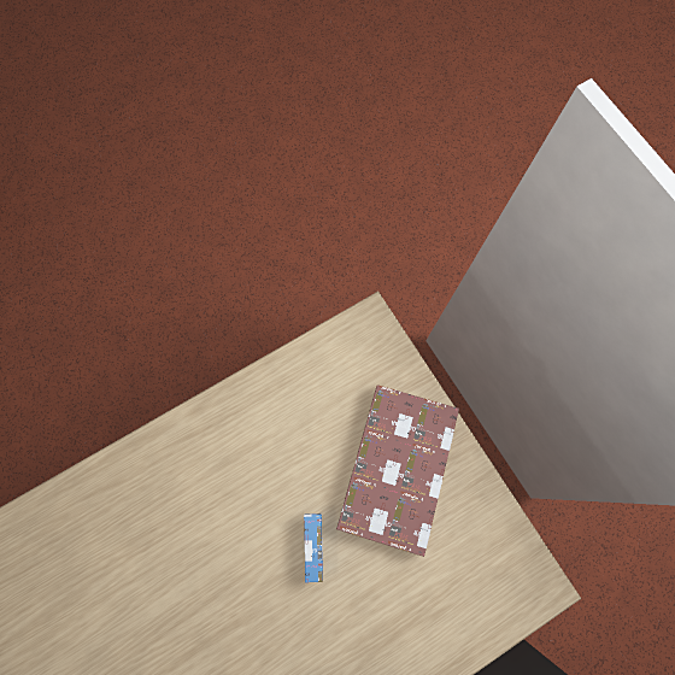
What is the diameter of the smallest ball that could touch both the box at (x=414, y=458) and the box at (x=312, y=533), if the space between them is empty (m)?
0.020 m
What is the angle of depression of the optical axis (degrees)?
74 degrees
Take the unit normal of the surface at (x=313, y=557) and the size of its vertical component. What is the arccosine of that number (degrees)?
0 degrees
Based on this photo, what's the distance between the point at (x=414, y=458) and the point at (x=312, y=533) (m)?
0.167 m
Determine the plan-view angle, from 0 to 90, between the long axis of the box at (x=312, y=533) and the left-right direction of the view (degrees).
88 degrees
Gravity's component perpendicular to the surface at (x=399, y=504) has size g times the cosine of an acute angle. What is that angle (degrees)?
0 degrees
